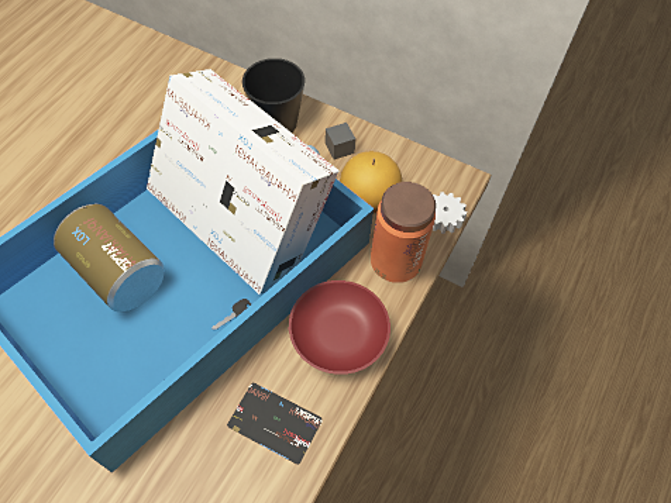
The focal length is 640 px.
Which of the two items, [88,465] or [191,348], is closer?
[88,465]

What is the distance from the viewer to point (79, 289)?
0.735 m

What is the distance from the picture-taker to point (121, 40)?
946 millimetres

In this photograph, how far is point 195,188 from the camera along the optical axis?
2.360 feet

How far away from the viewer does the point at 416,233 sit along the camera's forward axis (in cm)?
66.2

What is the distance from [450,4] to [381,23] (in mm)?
138

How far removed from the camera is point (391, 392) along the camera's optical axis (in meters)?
1.485

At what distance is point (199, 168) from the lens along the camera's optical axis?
0.704m

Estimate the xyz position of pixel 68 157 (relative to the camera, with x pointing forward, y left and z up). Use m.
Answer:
(0.835, 0.351, 0.124)

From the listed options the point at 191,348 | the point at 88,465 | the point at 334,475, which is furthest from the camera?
the point at 334,475

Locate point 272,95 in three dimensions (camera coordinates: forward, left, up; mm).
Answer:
(866, 85, 211)

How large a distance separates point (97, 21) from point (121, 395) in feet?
1.948

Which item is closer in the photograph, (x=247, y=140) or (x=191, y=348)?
(x=247, y=140)

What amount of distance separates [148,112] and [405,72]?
489 mm

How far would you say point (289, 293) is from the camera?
0.689 meters

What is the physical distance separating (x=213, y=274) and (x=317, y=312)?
0.434 feet

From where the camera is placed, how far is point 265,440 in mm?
658
